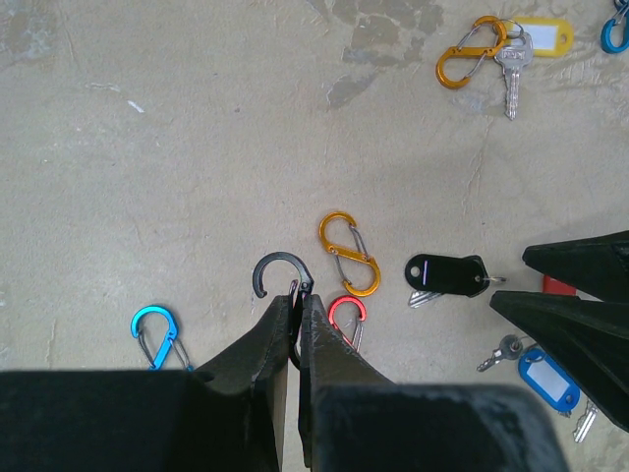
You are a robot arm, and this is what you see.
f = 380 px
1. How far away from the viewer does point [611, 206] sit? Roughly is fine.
25 cm.
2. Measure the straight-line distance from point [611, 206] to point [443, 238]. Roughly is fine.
12 cm.
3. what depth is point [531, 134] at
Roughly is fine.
24 cm.
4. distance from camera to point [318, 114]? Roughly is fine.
22 cm.
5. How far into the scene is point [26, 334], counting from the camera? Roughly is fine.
20 cm.
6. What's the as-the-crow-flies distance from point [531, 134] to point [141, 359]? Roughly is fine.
27 cm.
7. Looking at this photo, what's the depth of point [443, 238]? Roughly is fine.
23 cm.
